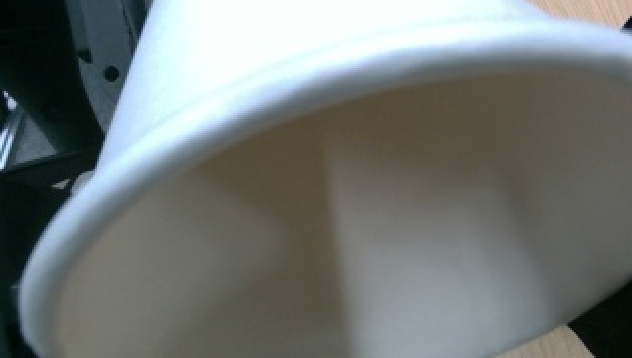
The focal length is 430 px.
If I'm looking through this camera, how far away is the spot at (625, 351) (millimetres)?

72 millimetres

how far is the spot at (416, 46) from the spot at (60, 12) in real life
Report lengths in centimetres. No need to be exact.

43 centimetres

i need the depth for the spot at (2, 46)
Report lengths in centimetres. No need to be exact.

38 centimetres

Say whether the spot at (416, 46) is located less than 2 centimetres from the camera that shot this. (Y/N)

N

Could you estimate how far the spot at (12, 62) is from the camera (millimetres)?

402 millimetres

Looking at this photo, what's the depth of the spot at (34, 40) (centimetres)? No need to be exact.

39 centimetres

